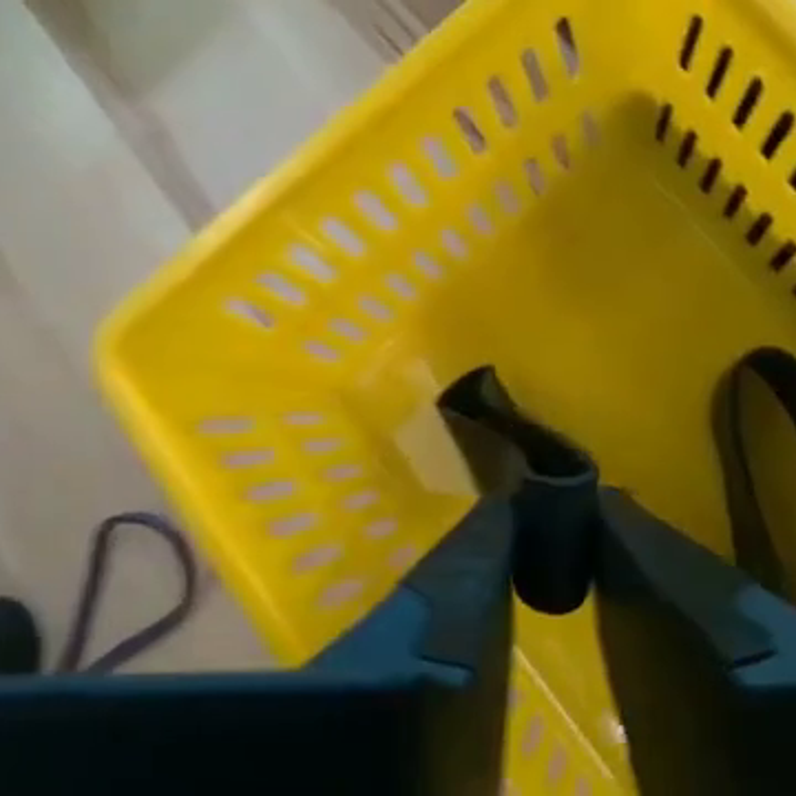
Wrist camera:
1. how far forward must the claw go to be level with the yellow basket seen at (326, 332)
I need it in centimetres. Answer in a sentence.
Along where the gripper points, the separation between its tips and the yellow basket seen at (326, 332) is 4.2 centimetres.
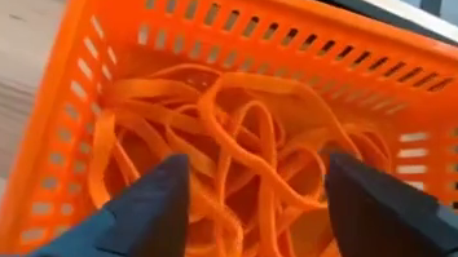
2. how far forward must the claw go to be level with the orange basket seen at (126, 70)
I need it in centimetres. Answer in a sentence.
Along where the gripper points, the separation between its tips and the orange basket seen at (126, 70) is 6.3 centimetres.
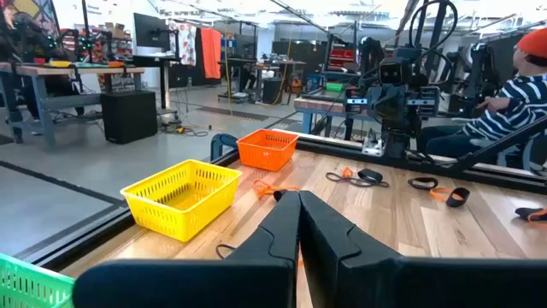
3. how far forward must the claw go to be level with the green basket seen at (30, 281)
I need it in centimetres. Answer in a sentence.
Along where the gripper points, the separation between its tips and the green basket seen at (30, 281) is 8.8 centimetres.
